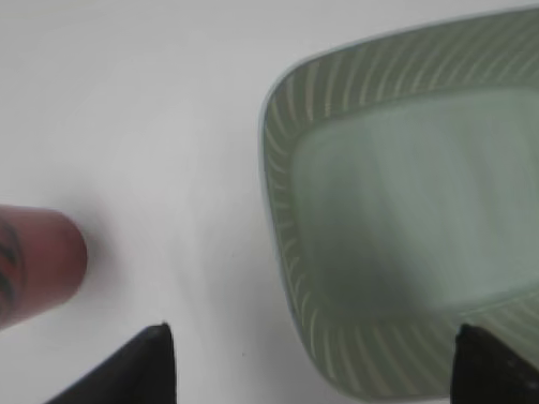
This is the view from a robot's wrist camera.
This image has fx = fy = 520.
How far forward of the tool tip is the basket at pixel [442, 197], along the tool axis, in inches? About 7.7 inches.
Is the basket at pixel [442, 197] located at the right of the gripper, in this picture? Yes.
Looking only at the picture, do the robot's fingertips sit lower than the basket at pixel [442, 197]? Yes.
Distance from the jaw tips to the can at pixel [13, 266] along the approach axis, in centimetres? About 9.6 centimetres.
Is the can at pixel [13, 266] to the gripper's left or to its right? Left.
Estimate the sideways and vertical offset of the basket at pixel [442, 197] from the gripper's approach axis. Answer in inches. 3.0 inches right and 0.8 inches down.
